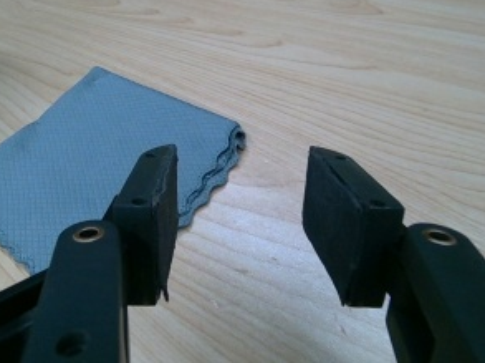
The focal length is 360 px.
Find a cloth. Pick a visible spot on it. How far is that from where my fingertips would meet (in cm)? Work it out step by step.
Where the fingertips would meet: at (241, 184), depth ≈ 11.2 cm
Cloth: at (43, 184), depth ≈ 19.5 cm
Ahead = object depth - fingertip depth = 19.5 - 11.2 = 8.3 cm
Right of the fingertips ≈ -10.1 cm
Down from the fingertips ≈ 0.5 cm
Straight-line distance = √(ahead² + right² + down²) = √(8.3² + (-10.1)² + 0.5²) = 13.1 cm
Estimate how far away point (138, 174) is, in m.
0.09
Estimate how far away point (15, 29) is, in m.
0.33
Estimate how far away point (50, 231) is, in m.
0.17
